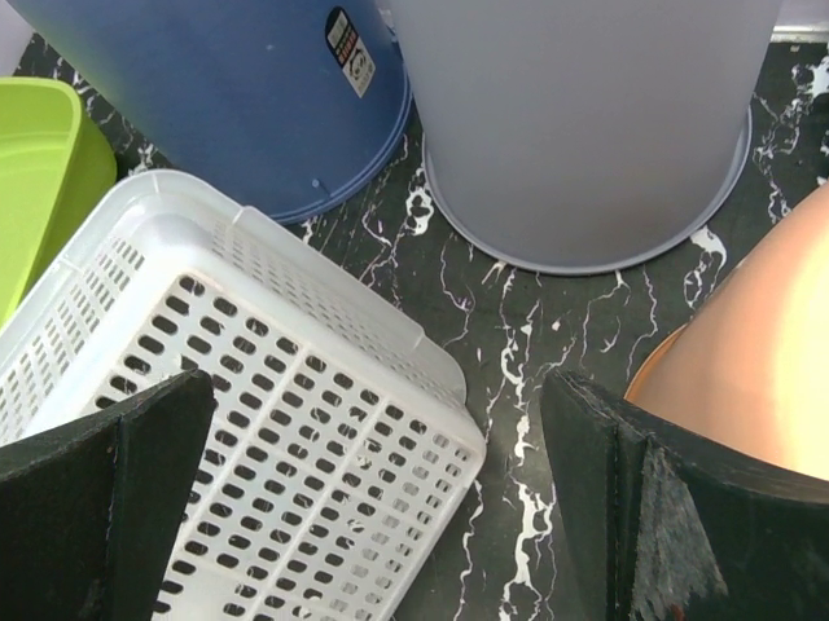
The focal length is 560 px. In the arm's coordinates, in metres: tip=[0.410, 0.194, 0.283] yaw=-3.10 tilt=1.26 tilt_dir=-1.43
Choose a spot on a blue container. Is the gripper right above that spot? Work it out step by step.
Blue container: at (258, 84)
Where the gripper would land: (477, 453)
Offset right in the image ≈ -0.125 m
Offset up in the image ≈ 0.240 m
Image right, in the arm's axes = (cos(yaw), sin(yaw)) = (cos(-3.10), sin(-3.10)) = (-0.999, -0.042)
Image up, in the arm's axes = (-sin(yaw), cos(yaw)) = (0.042, -0.999)
Move = offset right · image right + offset up · image up = -0.125 · (-0.999, -0.042) + 0.240 · (0.042, -0.999) = (0.135, -0.235) m
New position = tip + move = (0.410, 0.194) + (0.135, -0.235) = (0.545, -0.041) m
Length of the move = √(0.135² + (-0.235)²) = 0.271 m
Lined up (within 0.02 m)? 0.271 ≥ 0.02, so no
